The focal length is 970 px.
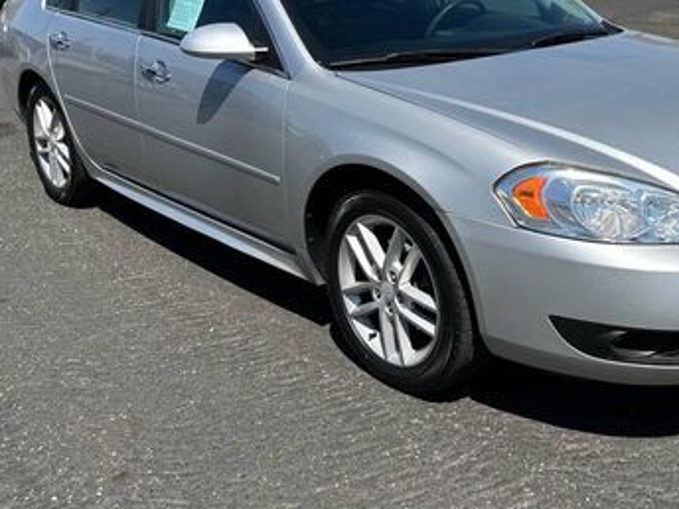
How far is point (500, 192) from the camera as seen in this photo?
2.70 metres

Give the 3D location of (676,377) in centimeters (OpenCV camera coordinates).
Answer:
(95, 35, 267)

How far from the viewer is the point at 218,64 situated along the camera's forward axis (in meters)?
3.73

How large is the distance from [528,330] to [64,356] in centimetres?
182

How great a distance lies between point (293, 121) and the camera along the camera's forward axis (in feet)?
11.0

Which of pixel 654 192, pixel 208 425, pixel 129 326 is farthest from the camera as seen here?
pixel 129 326

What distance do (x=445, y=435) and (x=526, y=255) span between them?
69 centimetres

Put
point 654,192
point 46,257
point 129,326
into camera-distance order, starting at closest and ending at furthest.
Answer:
point 654,192 → point 129,326 → point 46,257

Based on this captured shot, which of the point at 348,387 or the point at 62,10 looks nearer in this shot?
the point at 348,387

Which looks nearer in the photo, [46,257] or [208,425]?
[208,425]

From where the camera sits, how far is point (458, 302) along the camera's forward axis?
290 cm

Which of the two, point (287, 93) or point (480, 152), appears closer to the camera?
point (480, 152)

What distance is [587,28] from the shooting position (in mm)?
3967

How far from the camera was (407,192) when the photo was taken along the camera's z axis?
9.78ft

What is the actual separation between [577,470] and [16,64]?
13.3ft

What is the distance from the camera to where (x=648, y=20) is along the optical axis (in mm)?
12400

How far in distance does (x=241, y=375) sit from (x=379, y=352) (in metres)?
0.51

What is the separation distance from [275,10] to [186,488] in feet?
5.59

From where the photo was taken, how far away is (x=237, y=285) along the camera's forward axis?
4270 millimetres

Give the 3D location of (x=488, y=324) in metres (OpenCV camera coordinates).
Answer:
(0.44, 0.21, 2.84)

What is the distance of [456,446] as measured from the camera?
295 centimetres

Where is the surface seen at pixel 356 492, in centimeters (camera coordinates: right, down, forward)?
(5, 66, 278)

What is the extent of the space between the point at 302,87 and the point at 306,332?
3.20 ft
